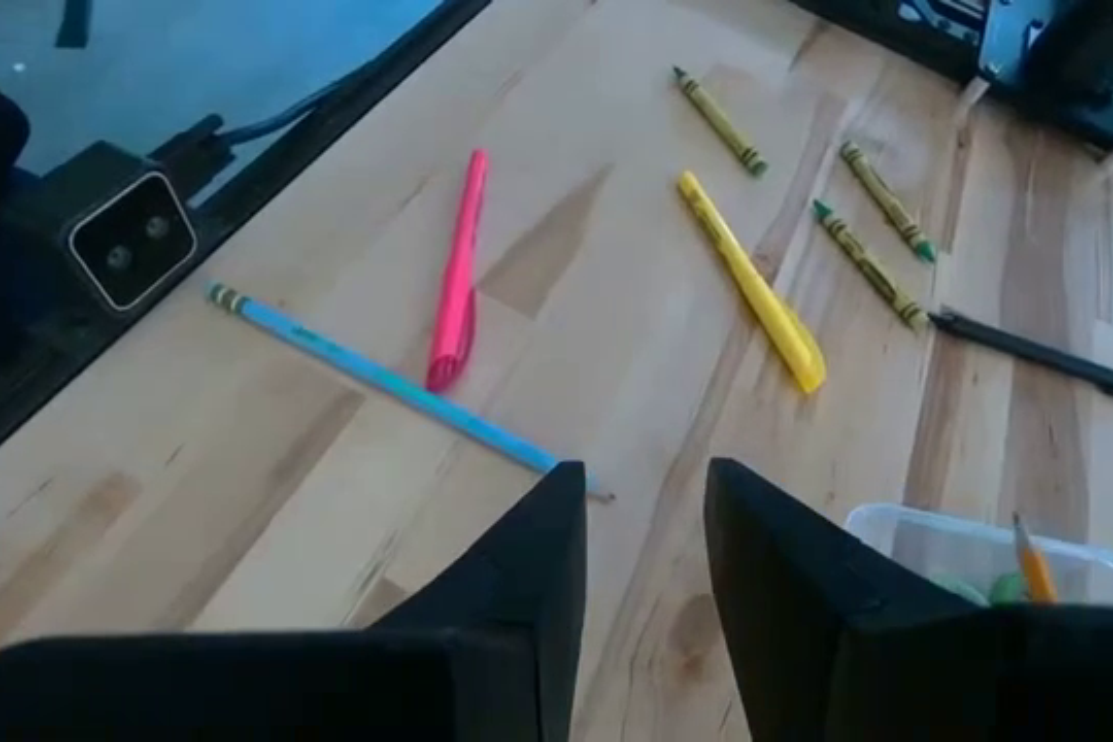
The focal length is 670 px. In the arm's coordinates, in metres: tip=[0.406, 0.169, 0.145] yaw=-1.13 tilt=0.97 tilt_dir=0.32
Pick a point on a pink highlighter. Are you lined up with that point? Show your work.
Pink highlighter: at (454, 326)
Going straight down, the gripper lands at: (534, 670)
Gap right in the picture ≈ -0.041 m
Gap up in the picture ≈ 0.130 m
Picture right, in the arm's axes = (cos(yaw), sin(yaw)) = (cos(-1.13), sin(-1.13)) = (0.427, -0.904)
Picture up, in the arm's axes = (-sin(yaw), cos(yaw)) = (0.904, 0.427)
Move = gap right * picture right + gap up * picture up = -0.041 * (0.427, -0.904) + 0.130 * (0.904, 0.427) = (0.100, 0.093) m
Goal = tip + move = (0.406, 0.169) + (0.100, 0.093) = (0.506, 0.262) m
Distance to move = sqrt(0.100^2 + 0.093^2) = 0.137 m
Lined up (within 0.02 m)? 0.137 >= 0.02, so no
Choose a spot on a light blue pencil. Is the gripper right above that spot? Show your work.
Light blue pencil: at (225, 297)
Going straight down, the gripper lands at: (534, 670)
Gap right in the picture ≈ -0.137 m
Gap up in the picture ≈ 0.136 m
Picture right, in the arm's axes = (cos(yaw), sin(yaw)) = (cos(-1.13), sin(-1.13)) = (0.427, -0.904)
Picture up, in the arm's axes = (-sin(yaw), cos(yaw)) = (0.904, 0.427)
Move = gap right * picture right + gap up * picture up = -0.137 * (0.427, -0.904) + 0.136 * (0.904, 0.427) = (0.064, 0.182) m
Goal = tip + move = (0.406, 0.169) + (0.064, 0.182) = (0.470, 0.351) m
Distance to move = sqrt(0.064^2 + 0.182^2) = 0.193 m
Lined up (within 0.02 m)? 0.193 >= 0.02, so no
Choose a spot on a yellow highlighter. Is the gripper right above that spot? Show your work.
Yellow highlighter: at (788, 332)
Going straight down, the gripper lands at: (534, 670)
Gap right in the picture ≈ 0.113 m
Gap up in the picture ≈ 0.150 m
Picture right, in the arm's axes = (cos(yaw), sin(yaw)) = (cos(-1.13), sin(-1.13)) = (0.427, -0.904)
Picture up, in the arm's axes = (-sin(yaw), cos(yaw)) = (0.904, 0.427)
Move = gap right * picture right + gap up * picture up = 0.113 * (0.427, -0.904) + 0.150 * (0.904, 0.427) = (0.184, -0.038) m
Goal = tip + move = (0.406, 0.169) + (0.184, -0.038) = (0.590, 0.131) m
Distance to move = sqrt(0.184^2 + (-0.038)^2) = 0.188 m
Lined up (within 0.02 m)? 0.188 >= 0.02, so no
